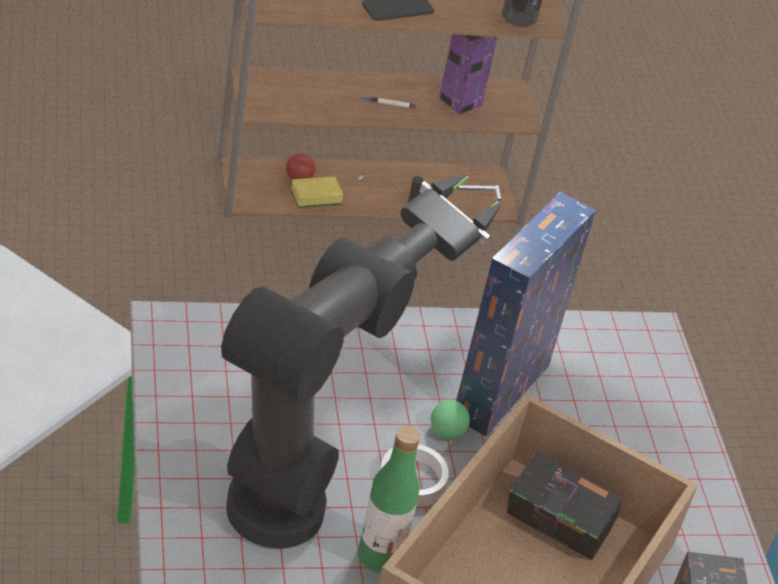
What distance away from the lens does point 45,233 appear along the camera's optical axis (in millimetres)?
3959

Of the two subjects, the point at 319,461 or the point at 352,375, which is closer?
the point at 319,461

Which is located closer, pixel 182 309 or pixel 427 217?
pixel 427 217

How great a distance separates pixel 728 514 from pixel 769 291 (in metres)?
1.87

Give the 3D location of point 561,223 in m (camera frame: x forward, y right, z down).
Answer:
(2.344, 0.233, -0.093)

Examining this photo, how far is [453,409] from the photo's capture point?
2404 mm

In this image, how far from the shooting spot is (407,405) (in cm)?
247.3

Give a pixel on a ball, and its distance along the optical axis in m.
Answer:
(450, 419), 2.399 m

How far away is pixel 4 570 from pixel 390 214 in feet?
4.54

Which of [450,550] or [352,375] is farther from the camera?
[352,375]

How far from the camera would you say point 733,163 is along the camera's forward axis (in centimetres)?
457.7

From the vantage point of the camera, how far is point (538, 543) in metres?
2.31

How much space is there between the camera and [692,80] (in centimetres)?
483.9

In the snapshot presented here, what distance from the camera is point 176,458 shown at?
233.3 cm

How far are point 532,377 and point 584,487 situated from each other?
0.27 meters

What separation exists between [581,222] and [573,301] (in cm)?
172.5

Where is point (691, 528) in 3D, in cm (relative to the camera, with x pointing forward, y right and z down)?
(238.2, 41.6, 32.4)

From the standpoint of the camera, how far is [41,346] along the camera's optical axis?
3.05m
